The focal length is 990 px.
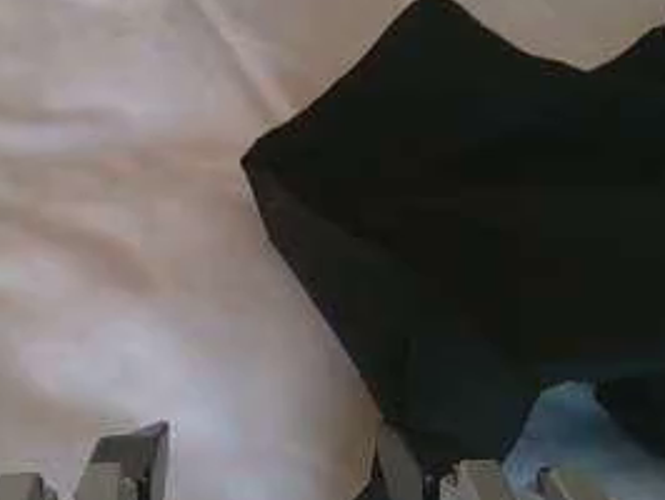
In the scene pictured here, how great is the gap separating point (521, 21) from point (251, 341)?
0.893 ft

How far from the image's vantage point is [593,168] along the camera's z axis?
14.60 inches

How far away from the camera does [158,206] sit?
1.216ft

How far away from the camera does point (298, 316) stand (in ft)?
1.055

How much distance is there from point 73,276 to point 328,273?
0.097 meters

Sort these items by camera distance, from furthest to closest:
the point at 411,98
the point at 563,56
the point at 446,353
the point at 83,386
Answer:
the point at 563,56 > the point at 411,98 > the point at 83,386 > the point at 446,353

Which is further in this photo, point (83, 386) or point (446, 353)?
point (83, 386)

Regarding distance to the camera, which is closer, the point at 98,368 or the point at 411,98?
the point at 98,368

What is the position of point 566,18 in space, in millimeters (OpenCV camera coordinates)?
(118, -118, 517)

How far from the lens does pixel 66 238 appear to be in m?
0.352

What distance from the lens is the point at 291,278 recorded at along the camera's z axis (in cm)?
33.5

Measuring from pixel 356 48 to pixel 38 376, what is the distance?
0.238m

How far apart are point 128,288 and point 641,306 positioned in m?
0.160

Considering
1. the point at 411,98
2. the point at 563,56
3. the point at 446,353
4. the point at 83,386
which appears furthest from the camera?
the point at 563,56

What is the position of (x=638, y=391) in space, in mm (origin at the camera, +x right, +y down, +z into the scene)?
(84, 39, 284)

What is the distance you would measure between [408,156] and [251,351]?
10.0 cm

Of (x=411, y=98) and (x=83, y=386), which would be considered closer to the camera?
(x=83, y=386)

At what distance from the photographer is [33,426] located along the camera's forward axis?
281 mm

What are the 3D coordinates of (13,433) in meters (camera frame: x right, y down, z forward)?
(-0.092, 0.053, 0.279)

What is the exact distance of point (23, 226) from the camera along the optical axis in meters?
0.358

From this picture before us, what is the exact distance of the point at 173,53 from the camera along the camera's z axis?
45.5 centimetres

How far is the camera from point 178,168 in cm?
39.3

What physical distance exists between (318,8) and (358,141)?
15.0 centimetres
